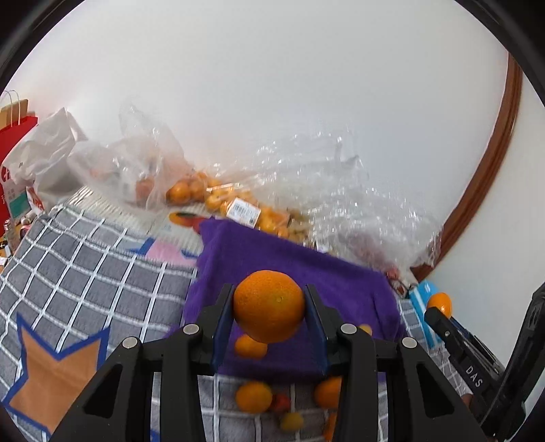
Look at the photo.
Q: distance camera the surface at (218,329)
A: 0.077m
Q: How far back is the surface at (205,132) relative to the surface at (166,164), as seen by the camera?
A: 0.110m
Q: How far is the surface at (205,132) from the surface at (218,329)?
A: 0.395m
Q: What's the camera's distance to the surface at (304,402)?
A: 0.175m
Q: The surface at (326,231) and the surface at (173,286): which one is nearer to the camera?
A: the surface at (173,286)
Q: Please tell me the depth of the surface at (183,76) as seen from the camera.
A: 0.292m
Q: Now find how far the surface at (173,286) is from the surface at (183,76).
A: 0.378m
